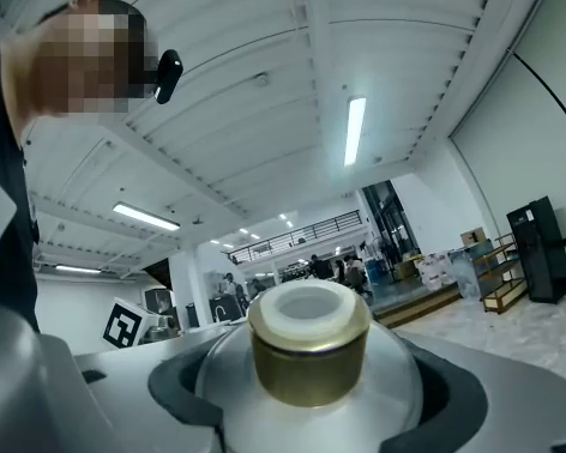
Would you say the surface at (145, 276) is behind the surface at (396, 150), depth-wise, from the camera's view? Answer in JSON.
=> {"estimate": true}
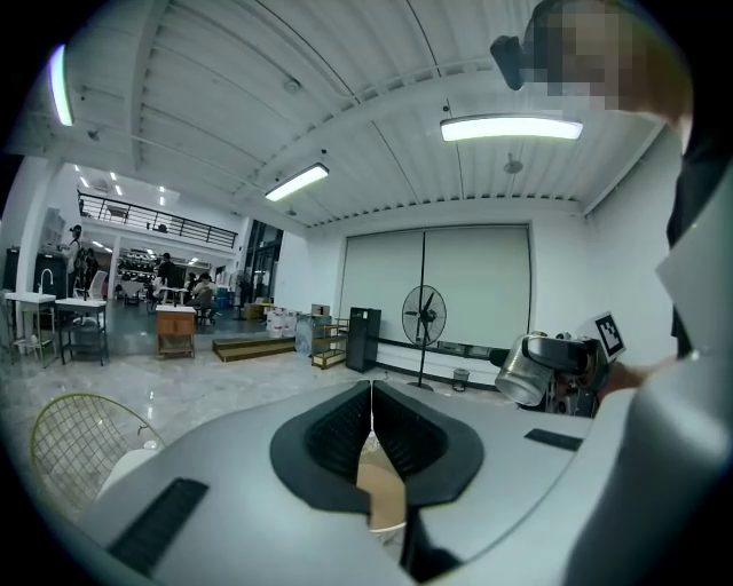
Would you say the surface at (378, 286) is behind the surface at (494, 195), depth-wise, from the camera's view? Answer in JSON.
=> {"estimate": true}
